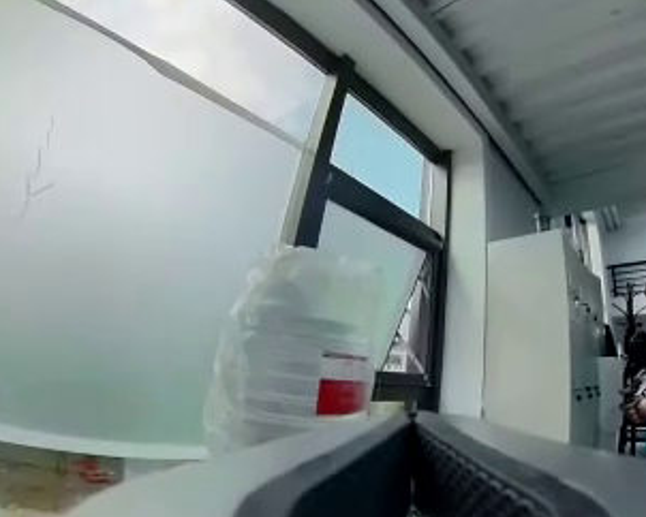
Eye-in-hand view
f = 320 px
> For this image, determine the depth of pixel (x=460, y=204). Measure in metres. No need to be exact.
1.8 metres
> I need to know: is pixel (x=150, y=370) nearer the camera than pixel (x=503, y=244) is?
yes
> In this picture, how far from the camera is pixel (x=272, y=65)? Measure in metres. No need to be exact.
1.3 metres
